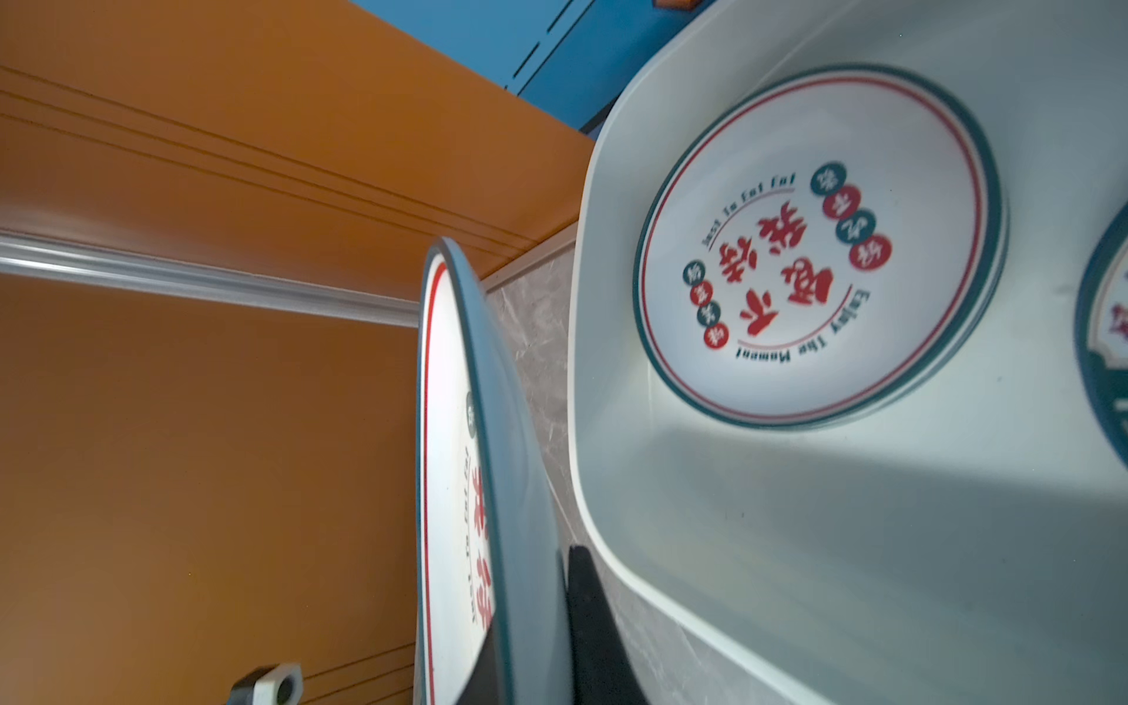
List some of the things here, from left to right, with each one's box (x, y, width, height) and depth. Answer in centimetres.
orange cabinet: [0, 0, 593, 300], 36.8 cm
orange cabinet: [0, 276, 416, 429], 63.2 cm
blue cabinet: [355, 0, 354, 129], 28.7 cm
white plastic bin: [569, 0, 559, 704], 18.8 cm

